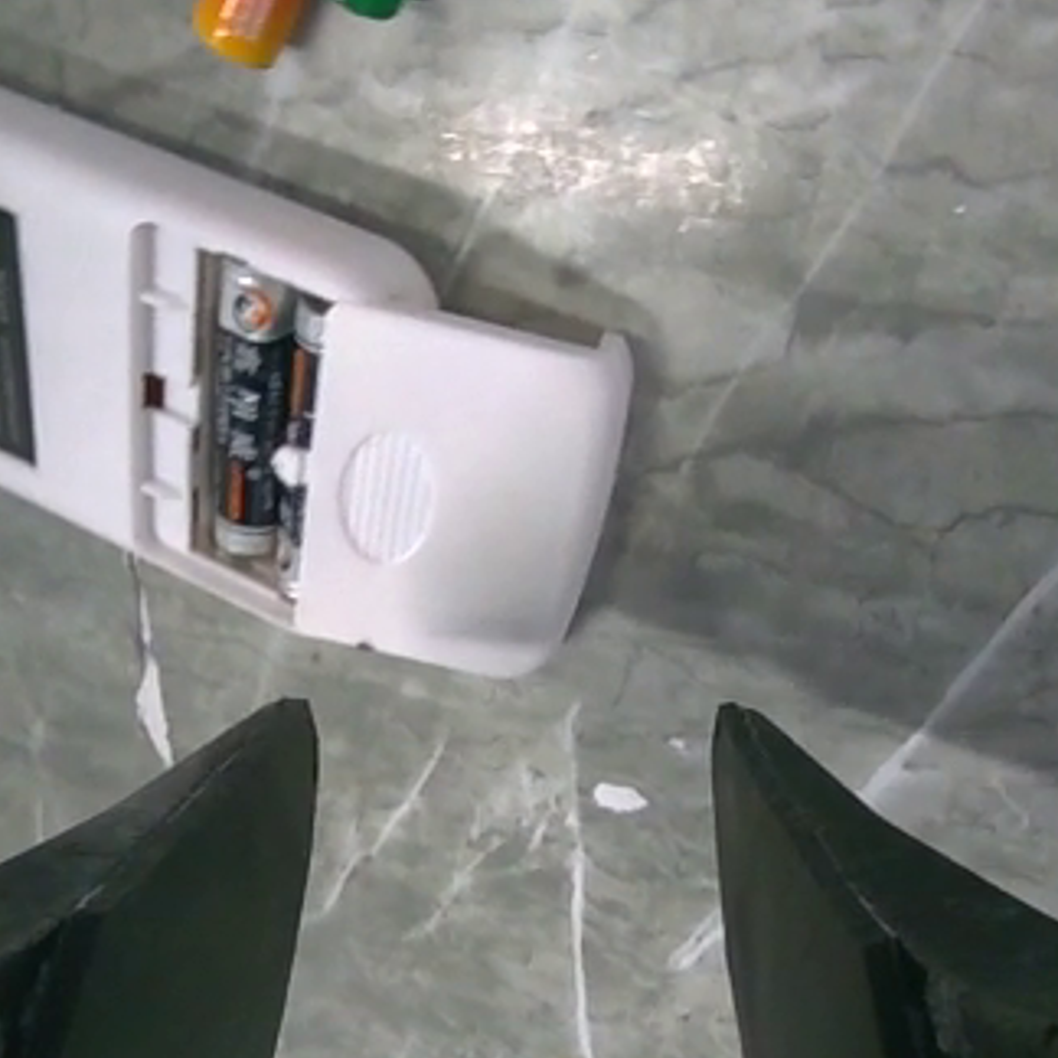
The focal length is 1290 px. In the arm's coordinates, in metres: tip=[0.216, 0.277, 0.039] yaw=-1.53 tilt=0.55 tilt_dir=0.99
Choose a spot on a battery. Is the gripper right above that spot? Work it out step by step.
Battery: at (253, 334)
Where the gripper would land: (605, 617)
Offset right in the image ≈ -0.040 m
Offset up in the image ≈ 0.038 m
Image right, in the arm's axes = (cos(yaw), sin(yaw)) = (cos(-1.53), sin(-1.53)) = (0.041, -0.999)
Image up, in the arm's axes = (-sin(yaw), cos(yaw)) = (0.999, 0.041)
Move = offset right × image right + offset up × image up = -0.040 × (0.041, -0.999) + 0.038 × (0.999, 0.041) = (0.036, 0.042) m
New position = tip + move = (0.216, 0.277) + (0.036, 0.042) = (0.252, 0.319) m
Length of the move = √(0.036² + 0.042²) = 0.055 m
Lined up (within 0.02 m)? 0.055 ≥ 0.02, so no
